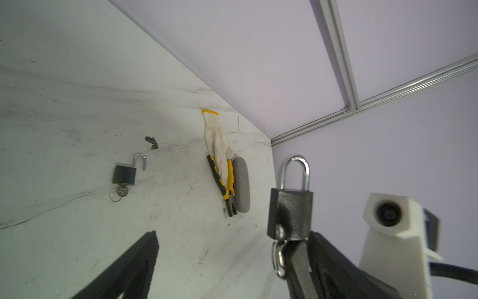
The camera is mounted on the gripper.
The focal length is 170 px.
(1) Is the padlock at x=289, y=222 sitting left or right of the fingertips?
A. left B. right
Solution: B
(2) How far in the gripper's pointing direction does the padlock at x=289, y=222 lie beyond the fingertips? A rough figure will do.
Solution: 13mm
